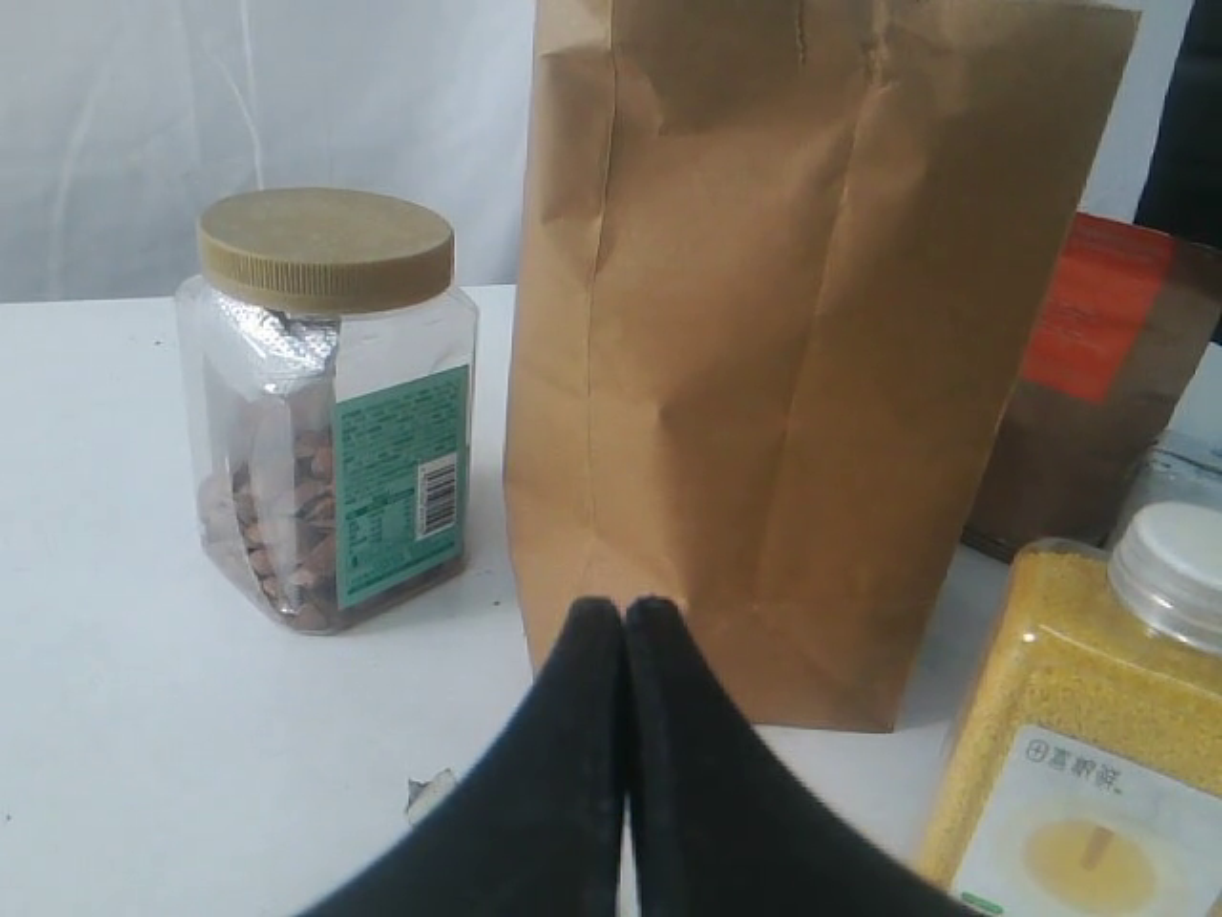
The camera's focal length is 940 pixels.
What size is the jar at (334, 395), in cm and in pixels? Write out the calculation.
True size: about 17.9 cm
Endpoints: (314, 190), (357, 619)
Size in the image = sqrt((357 - 314)^2 + (619 - 190)^2) = 431 px
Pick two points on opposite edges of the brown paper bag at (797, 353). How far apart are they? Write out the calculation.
True size: about 16.4 cm
Endpoints: (517, 333), (1016, 369)
Size in the image = sqrt((1016 - 517)^2 + (369 - 333)^2) = 500 px
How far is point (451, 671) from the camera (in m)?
0.38
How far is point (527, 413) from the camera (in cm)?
34.4
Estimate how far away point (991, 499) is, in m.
0.49
